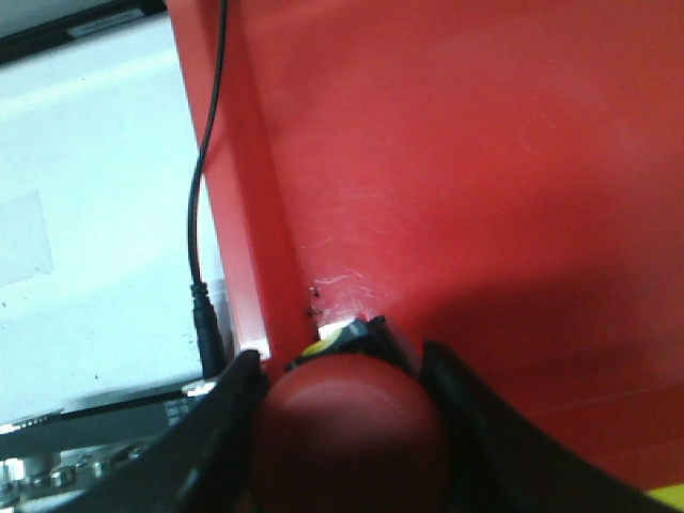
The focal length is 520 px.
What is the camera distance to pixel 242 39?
0.809 ft

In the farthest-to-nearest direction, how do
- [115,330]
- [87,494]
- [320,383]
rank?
1. [115,330]
2. [320,383]
3. [87,494]

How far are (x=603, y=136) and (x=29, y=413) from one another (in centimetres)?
28.4

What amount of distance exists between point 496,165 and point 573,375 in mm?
91

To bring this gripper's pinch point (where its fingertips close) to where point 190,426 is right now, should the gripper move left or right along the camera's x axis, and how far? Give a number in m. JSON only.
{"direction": "left", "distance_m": 0.026}

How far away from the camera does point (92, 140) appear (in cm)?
26.0

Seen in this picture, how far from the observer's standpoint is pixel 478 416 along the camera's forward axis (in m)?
0.082

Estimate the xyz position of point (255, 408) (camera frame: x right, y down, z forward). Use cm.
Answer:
(-1.5, 2.9, 9.4)

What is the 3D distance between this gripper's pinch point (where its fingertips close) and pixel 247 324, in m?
0.093

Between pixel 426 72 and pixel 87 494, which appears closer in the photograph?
pixel 87 494

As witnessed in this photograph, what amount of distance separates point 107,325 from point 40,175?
83 mm

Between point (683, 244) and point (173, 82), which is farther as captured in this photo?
point (173, 82)

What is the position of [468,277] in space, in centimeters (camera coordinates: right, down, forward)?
(5.5, 1.4, 22.4)

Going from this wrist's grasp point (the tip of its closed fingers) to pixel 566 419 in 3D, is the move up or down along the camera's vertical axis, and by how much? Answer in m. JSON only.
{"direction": "down", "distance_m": 0.034}

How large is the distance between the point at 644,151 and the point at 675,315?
0.068 metres

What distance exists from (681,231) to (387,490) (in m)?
0.190

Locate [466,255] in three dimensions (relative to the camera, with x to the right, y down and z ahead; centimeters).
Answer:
(5.5, 0.5, 22.5)

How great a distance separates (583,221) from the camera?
220mm

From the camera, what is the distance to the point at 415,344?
0.734ft

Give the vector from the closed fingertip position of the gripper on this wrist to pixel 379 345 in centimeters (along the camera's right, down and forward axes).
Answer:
(0.7, -0.8, 0.5)

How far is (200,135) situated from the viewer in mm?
217

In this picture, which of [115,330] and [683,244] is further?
[115,330]

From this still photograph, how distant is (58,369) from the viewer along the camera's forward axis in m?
0.248

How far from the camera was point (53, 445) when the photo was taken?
0.178 metres

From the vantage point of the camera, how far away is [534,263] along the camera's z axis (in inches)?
8.68

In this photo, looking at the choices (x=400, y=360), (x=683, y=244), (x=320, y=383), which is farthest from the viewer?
(x=683, y=244)

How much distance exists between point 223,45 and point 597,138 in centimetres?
16.4
